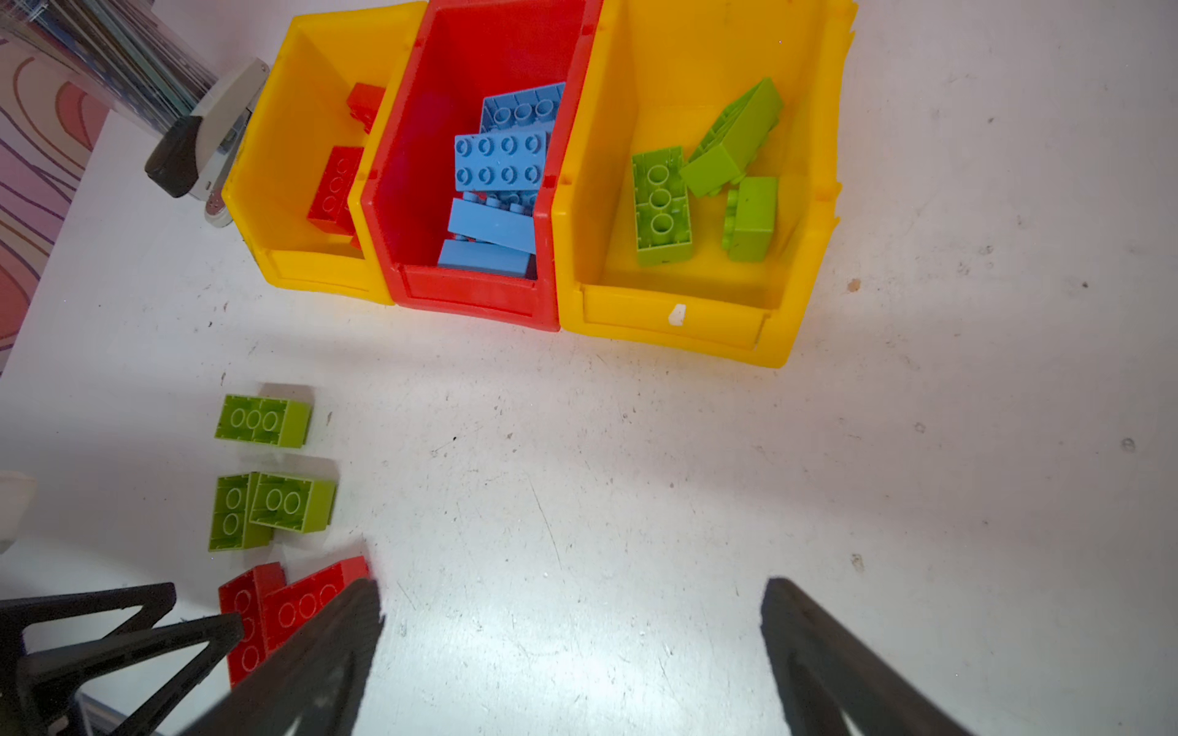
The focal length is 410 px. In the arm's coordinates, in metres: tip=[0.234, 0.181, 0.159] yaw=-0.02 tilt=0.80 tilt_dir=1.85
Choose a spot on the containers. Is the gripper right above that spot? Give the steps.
Containers: pixel (472, 295)
Spot straight below the gripper: (640, 538)
Gap right in the picture ≈ -0.092 m
Gap up in the picture ≈ 0.133 m
Picture right, in the arm's axes = (cos(yaw), sin(yaw)) = (cos(-0.02), sin(-0.02)) = (1.000, -0.020)
Picture up, in the arm's axes = (-sin(yaw), cos(yaw)) = (0.020, 1.000)
Move = gap right · picture right + gap up · picture up = -0.092 · (1.000, -0.020) + 0.133 · (0.020, 1.000) = (-0.089, 0.135) m
Goal = tip + move = (0.234, 0.181) + (-0.089, 0.135) = (0.145, 0.316) m
Length of the move = √((-0.089)² + 0.135²) = 0.162 m
Lined up (within 0.02 m)? 0.162 ≥ 0.02, so no
